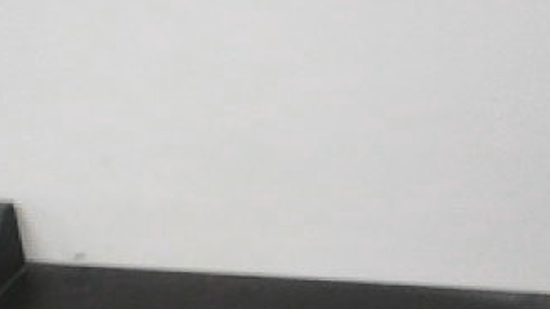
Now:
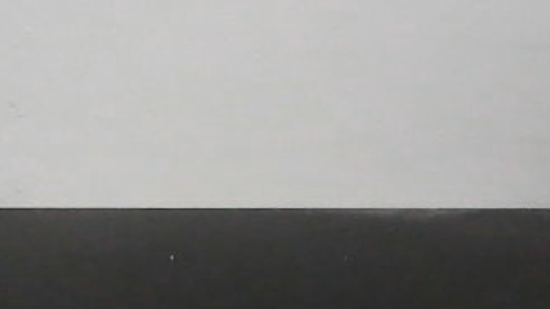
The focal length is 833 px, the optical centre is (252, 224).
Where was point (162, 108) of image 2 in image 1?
[264, 173]
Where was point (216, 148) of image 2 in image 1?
[320, 217]
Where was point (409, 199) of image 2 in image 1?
[535, 280]
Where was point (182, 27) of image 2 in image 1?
[289, 91]
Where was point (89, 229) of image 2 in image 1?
[183, 301]
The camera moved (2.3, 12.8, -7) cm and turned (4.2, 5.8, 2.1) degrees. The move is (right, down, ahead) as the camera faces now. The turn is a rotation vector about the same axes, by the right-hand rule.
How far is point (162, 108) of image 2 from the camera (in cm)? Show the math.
Match in image 1: (264, 173)
Lens distortion: small
Corrected for the turn = (264, 173) rotated by (-4.2, -5.8, -2.1) degrees = (179, 235)
Shift in y = 235 - 108 = 127 px
Pixels from centre = 235 - 224 = 11 px
Depth = (focal length · move down - pixels from centre · move ahead) / shift = (833 · 12.8 - 11 · (-7)) / 127 = (10662.4 - (-77)) / 127 = 10739.4 / 127 = 84.6 cm
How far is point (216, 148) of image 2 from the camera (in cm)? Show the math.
Match in image 1: (320, 217)
Lens distortion: small
Corrected for the turn = (320, 217) rotated by (-4.2, -5.8, -2.1) degrees = (236, 277)
Shift in y = 277 - 148 = 129 px
Pixels from centre = 277 - 224 = 53 px
Depth = (focal length · move down - pixels from centre · move ahead) / shift = (833 · 12.8 - 53 · (-7)) / 129 = (10662.4 - (-371)) / 129 = 11033.4 / 129 = 85.5 cm
